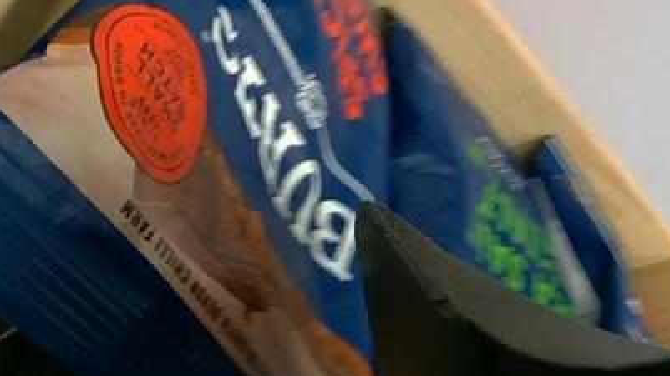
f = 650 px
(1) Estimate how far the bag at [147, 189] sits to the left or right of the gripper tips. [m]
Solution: Relative to the jaws, the side-to-side position of the bag at [147, 189] is 0.017 meters to the left.
